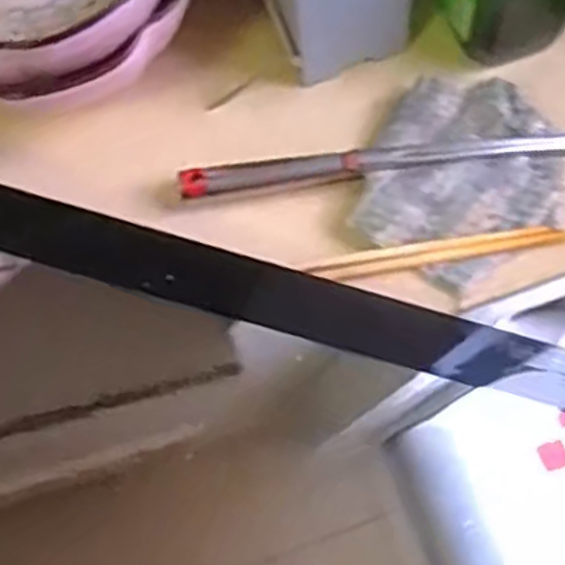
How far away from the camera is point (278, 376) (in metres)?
2.018

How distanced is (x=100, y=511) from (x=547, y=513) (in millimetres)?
1008

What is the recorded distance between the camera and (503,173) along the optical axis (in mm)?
534

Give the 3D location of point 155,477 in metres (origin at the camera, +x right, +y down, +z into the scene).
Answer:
(-0.296, 0.467, 1.986)

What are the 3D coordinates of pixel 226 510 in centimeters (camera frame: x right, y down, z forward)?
(-13.6, 57.7, 208.5)

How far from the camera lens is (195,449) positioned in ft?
6.598

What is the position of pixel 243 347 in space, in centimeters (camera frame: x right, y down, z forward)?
(-8.6, 15.5, 196.2)

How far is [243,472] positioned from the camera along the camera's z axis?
207.1 cm

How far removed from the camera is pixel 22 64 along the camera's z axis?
0.486 meters

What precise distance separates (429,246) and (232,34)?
0.203 meters

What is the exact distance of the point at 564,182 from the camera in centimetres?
53.6

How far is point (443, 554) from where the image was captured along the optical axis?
6.681 feet

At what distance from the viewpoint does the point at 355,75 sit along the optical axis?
1.911 feet

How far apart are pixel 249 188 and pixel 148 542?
163.4cm

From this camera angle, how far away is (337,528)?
84.23 inches

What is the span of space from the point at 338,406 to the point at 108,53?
164.3 centimetres
